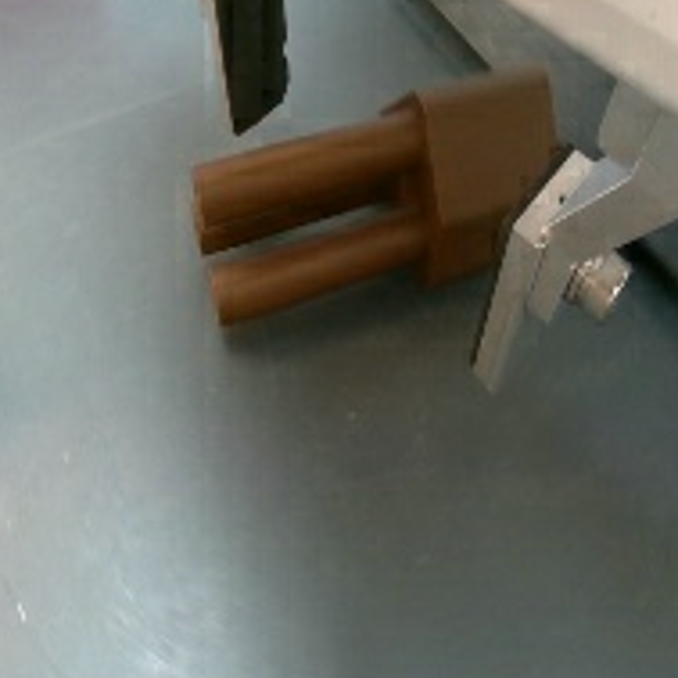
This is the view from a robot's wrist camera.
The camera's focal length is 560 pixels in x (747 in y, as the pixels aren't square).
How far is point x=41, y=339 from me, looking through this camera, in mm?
148 mm
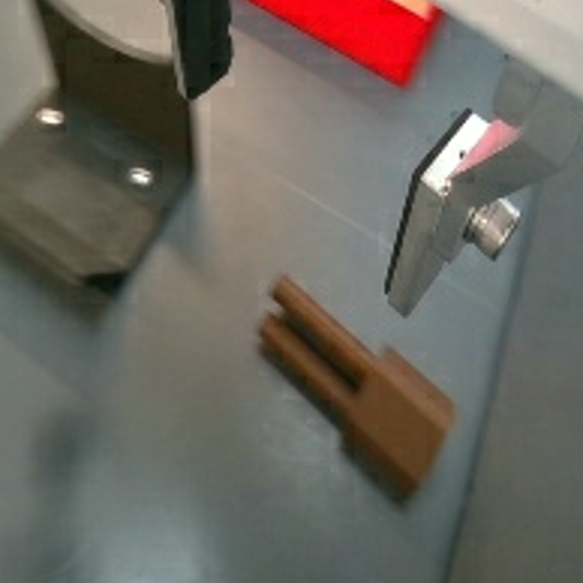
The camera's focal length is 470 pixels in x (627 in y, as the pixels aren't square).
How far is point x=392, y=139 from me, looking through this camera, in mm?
343 mm
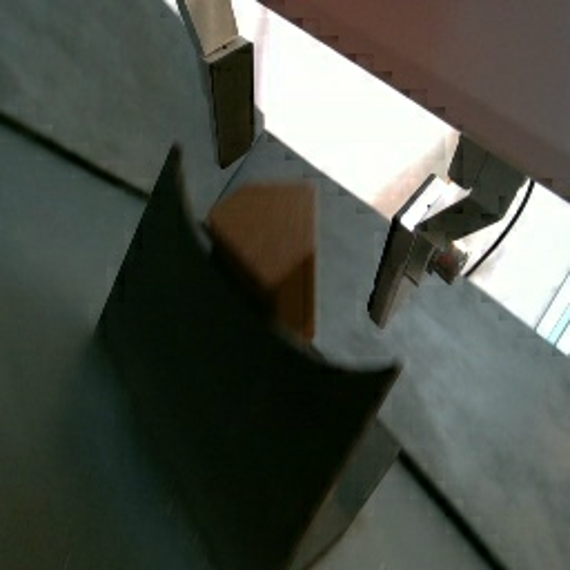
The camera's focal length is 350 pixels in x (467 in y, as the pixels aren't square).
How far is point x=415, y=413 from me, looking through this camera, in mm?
314 mm
